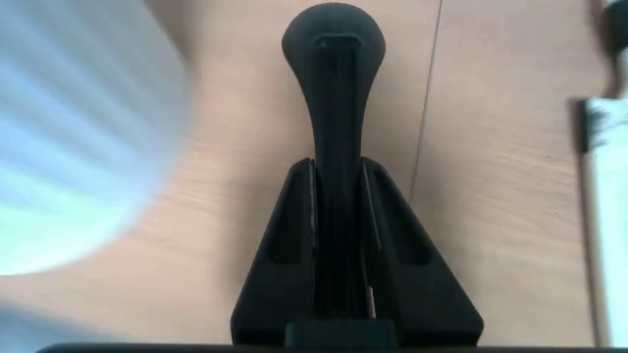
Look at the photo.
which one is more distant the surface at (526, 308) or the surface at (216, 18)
The surface at (216, 18)
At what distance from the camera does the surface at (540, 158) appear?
174 mm
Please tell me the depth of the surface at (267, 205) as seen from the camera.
167 mm
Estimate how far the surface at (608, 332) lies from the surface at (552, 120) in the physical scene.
114 mm
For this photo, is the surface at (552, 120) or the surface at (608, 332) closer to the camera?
The surface at (608, 332)
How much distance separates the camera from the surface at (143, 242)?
160 mm
